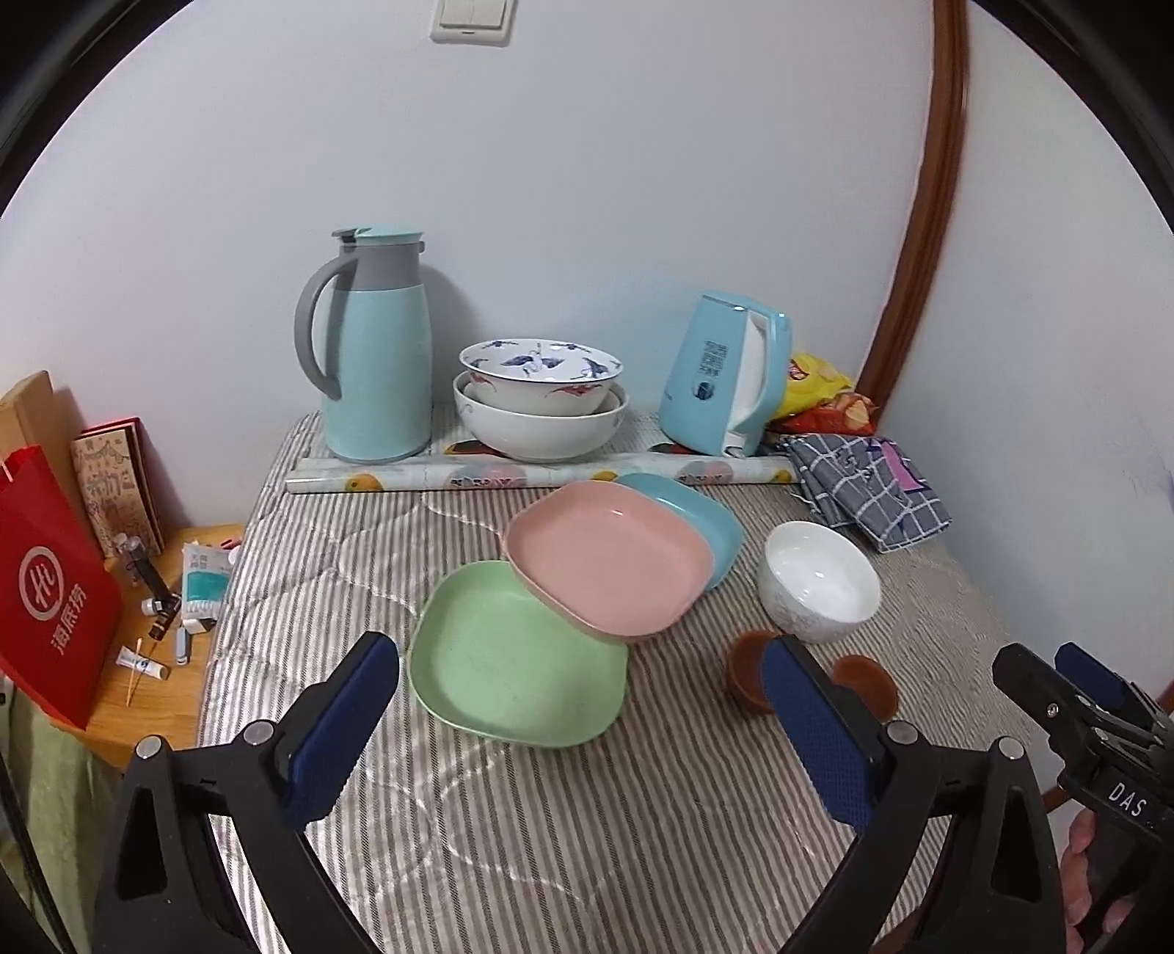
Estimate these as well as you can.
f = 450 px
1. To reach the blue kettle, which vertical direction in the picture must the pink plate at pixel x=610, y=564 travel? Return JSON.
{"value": "up"}
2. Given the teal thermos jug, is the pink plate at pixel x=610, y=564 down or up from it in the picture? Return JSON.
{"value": "down"}
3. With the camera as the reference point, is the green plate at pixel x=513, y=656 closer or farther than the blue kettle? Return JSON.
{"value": "closer"}
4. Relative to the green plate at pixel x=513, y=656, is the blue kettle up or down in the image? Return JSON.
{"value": "up"}
